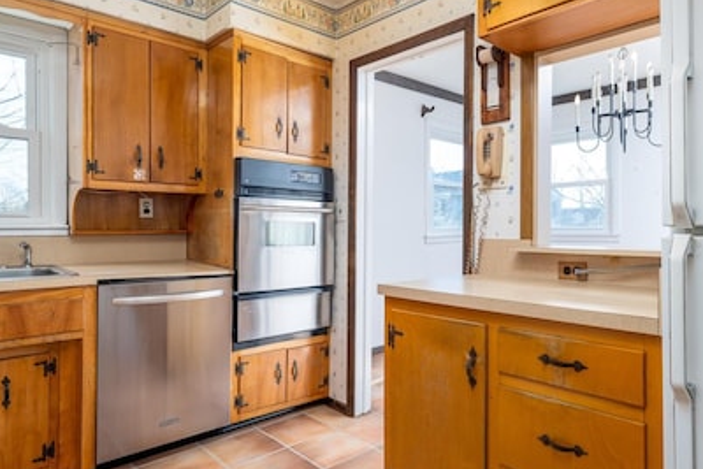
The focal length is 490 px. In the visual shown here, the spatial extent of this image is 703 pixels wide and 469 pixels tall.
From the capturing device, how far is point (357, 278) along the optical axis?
3096 millimetres

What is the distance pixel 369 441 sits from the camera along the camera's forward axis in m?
2.71

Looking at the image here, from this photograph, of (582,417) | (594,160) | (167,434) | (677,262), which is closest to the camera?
(677,262)

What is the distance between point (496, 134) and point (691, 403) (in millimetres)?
1485

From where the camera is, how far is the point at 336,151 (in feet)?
10.6

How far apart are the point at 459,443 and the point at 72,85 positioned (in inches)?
107

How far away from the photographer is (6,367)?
2.24 metres

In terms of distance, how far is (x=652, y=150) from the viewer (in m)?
4.42

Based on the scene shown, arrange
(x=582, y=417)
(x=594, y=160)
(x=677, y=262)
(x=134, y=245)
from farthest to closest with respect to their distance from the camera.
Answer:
(x=594, y=160)
(x=134, y=245)
(x=582, y=417)
(x=677, y=262)

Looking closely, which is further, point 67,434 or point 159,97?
point 159,97

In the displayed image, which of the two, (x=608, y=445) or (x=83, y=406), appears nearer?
(x=608, y=445)

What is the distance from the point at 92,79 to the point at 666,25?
2.72 meters

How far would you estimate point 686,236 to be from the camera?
1.05 meters

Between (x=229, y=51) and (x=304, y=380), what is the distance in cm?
207

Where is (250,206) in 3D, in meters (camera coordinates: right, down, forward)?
(-0.57, -0.16, 2.90)

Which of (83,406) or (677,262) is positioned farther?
(83,406)

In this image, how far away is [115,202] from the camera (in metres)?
3.07

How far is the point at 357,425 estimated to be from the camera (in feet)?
9.65

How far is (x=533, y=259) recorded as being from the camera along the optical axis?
83.8 inches

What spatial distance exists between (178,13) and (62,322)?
1908mm

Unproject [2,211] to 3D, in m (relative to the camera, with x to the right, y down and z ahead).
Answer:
(-1.84, -0.12, 2.77)

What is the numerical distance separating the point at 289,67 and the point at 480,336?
2237 mm

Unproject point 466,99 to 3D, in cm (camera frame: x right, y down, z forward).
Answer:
(60, -69, 244)
